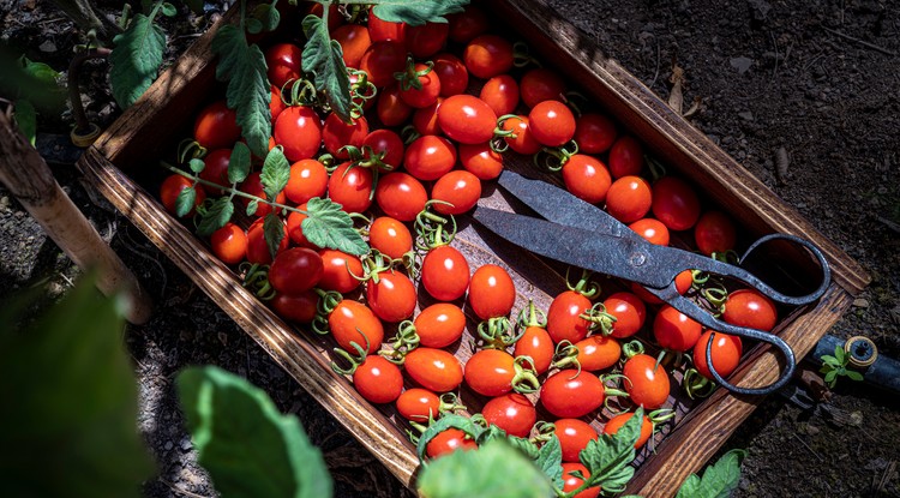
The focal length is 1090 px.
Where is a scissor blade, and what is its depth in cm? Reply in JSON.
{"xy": [574, 245], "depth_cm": 57.9}
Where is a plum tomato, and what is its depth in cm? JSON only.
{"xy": [467, 119], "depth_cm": 58.9}
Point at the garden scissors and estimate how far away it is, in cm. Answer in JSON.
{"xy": [636, 259], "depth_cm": 56.4}
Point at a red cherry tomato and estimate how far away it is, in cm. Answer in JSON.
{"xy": [573, 394], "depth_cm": 57.3}
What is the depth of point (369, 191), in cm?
59.8
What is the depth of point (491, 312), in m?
0.588
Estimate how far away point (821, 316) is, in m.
0.553
